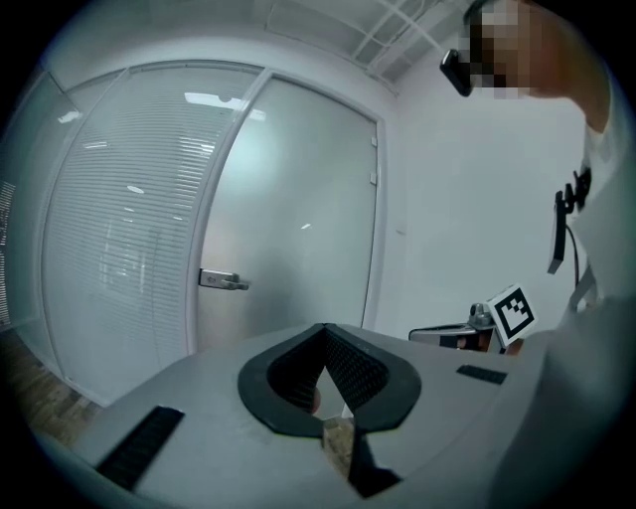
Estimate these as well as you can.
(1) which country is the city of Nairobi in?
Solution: Kenya
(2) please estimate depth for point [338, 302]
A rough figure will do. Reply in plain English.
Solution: The depth of point [338, 302] is 780 mm.
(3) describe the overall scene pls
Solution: A fisheye view from a gripper, with its black ridged jaws over a pale surface at the bottom. Behind it are a frosted glass door, glass panels with blinds and plain white walls. A person with a blurred face is on the right, near a black-and-white square marker.
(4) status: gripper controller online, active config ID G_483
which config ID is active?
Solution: The active config ID is G_483.
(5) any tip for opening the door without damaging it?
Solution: Use the metal handle, don't push hard on the glass
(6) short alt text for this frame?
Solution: Gripper view of an office with frosted glass
